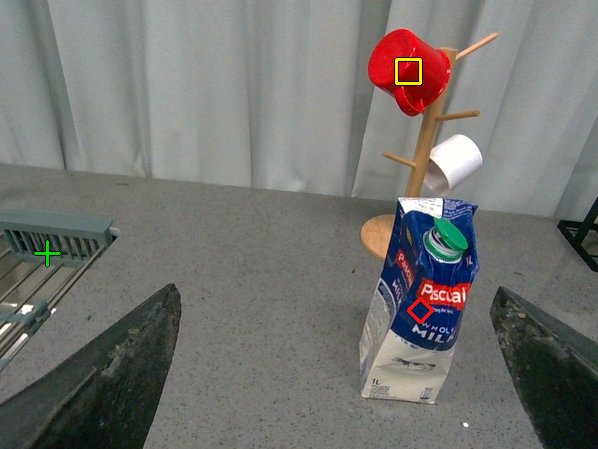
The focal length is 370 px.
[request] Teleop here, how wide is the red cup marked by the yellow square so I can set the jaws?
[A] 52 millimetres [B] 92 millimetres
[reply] B
